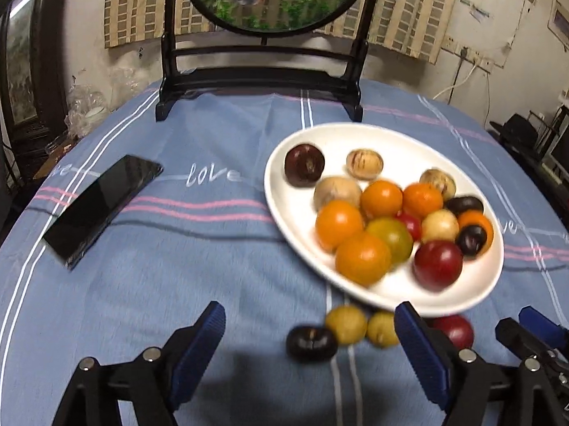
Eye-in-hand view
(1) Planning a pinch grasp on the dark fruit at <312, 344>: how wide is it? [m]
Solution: About 0.03m across.
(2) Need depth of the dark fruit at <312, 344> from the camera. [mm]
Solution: That's 137mm.
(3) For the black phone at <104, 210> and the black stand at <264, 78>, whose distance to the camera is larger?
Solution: The black stand, by depth.
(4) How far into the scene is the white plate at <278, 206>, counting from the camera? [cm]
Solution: 19cm.
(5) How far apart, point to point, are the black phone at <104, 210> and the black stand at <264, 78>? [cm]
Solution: Best guess: 34cm.
